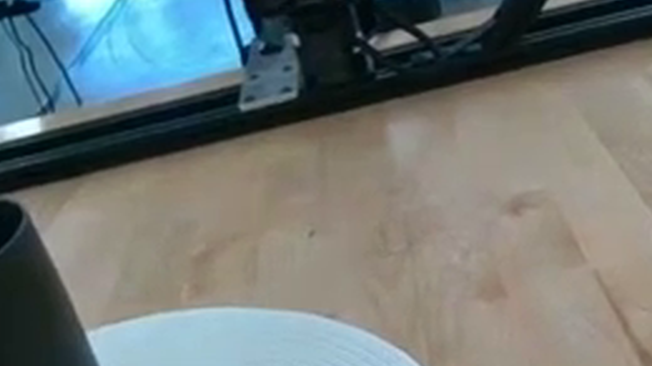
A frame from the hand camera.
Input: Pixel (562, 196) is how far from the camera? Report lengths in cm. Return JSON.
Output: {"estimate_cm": 50.0}
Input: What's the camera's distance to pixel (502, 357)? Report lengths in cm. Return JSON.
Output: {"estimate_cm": 38.4}
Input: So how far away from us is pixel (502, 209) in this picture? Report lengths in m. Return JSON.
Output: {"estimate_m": 0.508}
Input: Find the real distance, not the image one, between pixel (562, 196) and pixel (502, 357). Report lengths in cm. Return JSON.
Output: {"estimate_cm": 15.3}
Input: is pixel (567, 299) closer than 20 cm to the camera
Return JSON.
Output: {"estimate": false}
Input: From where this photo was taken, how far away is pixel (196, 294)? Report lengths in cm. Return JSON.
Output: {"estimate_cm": 51.8}
